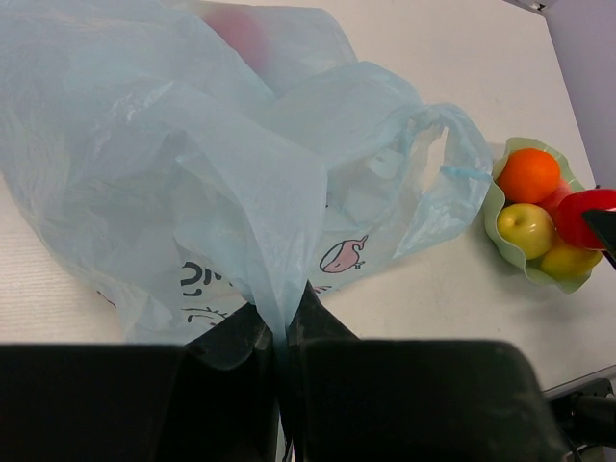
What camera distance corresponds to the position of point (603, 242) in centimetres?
39.5

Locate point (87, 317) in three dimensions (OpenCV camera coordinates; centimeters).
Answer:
(-17.5, 6.5, 30.0)

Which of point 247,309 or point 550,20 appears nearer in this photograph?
point 247,309

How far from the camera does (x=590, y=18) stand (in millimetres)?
755

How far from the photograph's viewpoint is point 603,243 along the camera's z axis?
0.39m

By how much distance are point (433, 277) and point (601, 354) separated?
0.35 m

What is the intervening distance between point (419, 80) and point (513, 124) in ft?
0.69

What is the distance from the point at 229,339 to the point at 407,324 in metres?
0.39

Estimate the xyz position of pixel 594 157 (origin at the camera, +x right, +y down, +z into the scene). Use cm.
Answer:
(59.2, -16.2, 75.7)

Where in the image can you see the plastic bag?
(192,164)

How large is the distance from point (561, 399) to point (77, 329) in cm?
59.3

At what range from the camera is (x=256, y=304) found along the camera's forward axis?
0.347 feet

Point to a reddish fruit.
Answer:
(236, 29)

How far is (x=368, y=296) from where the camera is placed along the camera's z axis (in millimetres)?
422

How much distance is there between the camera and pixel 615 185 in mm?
729

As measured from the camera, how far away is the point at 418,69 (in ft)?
1.84

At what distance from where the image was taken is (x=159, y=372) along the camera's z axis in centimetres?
3.3

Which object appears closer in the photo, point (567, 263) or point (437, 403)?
point (437, 403)

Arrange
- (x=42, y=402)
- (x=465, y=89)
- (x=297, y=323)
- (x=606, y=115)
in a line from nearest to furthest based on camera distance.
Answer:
(x=42, y=402)
(x=297, y=323)
(x=465, y=89)
(x=606, y=115)
